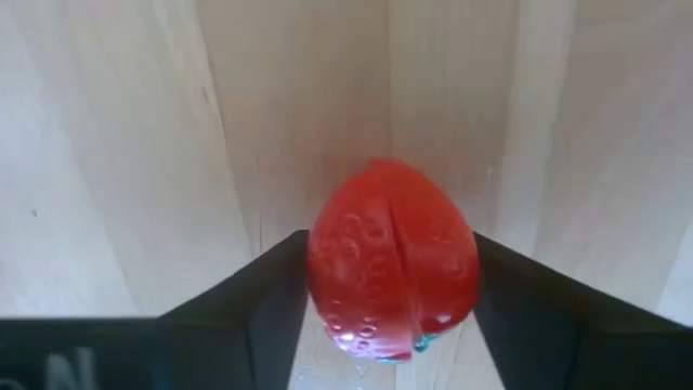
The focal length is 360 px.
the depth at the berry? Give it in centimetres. 7.9 centimeters or so.
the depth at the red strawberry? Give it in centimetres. 7.3 centimeters or so.
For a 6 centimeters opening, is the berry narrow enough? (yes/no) yes
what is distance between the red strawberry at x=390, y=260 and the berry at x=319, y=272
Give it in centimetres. Roughly 1.7 centimeters.
